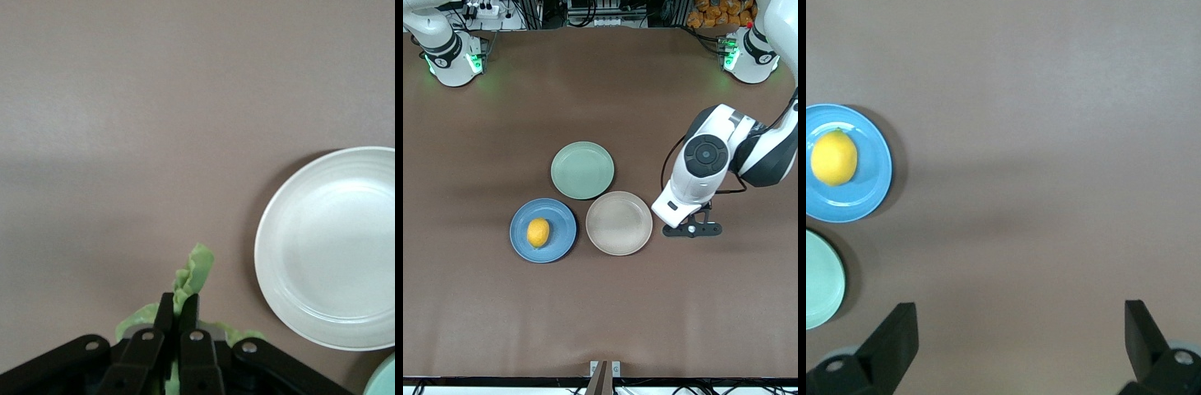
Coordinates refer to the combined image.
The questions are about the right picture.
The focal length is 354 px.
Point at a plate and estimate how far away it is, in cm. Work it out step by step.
Pixel: (875, 171)
Edges: (832, 104), (832, 221)
Span in pixels = 221 − 104 = 117 px
Real span ≈ 19.9 cm
Depth = focal length × real span ÷ span in pixels = 354 × 19.9 ÷ 117 = 60.2 cm
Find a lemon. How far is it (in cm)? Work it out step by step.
Pixel: (834, 158)
Edges: (816, 177), (851, 141)
Span in pixels = √((851 − 816)² + (177 − 141)²) = 50 px
Real span ≈ 7.6 cm
Depth = focal length × real span ÷ span in pixels = 354 × 7.6 ÷ 50 = 53.8 cm
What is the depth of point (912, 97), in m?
0.59
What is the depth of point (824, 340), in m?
0.66
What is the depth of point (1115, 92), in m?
0.57
